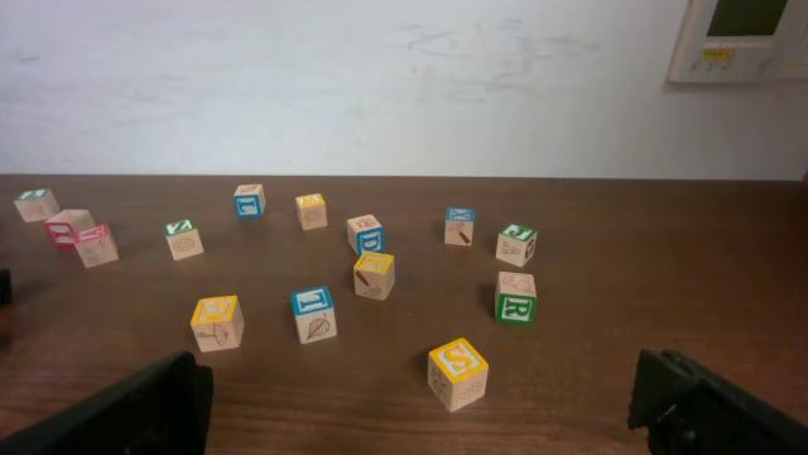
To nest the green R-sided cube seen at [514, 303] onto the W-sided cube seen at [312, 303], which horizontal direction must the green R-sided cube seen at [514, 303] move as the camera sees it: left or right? left
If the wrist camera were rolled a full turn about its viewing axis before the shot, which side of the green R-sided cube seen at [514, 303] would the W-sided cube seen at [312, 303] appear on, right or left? left
